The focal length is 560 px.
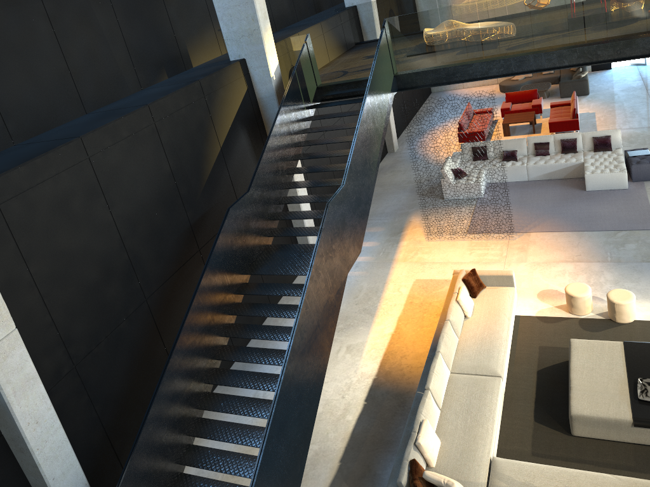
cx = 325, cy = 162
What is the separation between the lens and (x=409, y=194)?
14943 mm

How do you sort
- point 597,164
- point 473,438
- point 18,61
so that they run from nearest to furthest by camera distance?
1. point 473,438
2. point 18,61
3. point 597,164

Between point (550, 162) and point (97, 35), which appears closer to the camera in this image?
point (97, 35)

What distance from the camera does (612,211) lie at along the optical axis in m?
11.7

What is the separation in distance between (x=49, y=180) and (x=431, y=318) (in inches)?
260

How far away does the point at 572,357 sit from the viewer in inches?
303

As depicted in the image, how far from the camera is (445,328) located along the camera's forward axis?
8.42m

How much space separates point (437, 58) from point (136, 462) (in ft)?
49.1

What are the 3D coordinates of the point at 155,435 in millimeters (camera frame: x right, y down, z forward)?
(-2117, 3421, 6969)

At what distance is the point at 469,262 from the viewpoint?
11251mm

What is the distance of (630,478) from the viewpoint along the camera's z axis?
597cm

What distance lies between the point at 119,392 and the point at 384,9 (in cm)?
2705

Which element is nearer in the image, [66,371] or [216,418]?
[66,371]

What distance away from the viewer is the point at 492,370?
25.8ft

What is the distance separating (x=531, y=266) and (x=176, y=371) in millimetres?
6784

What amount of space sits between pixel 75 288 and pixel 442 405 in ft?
16.6

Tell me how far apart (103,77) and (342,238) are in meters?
4.93

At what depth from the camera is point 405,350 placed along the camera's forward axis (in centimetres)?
925

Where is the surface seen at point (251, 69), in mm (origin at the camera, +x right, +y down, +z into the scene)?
(-1467, -1858, 11142)

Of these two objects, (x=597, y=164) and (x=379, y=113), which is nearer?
(x=379, y=113)

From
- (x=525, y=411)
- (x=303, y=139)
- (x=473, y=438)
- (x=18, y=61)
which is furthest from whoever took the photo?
(x=303, y=139)

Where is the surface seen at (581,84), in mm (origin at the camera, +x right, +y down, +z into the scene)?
(8743, -2650, 19013)

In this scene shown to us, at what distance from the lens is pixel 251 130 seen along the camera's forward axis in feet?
36.4
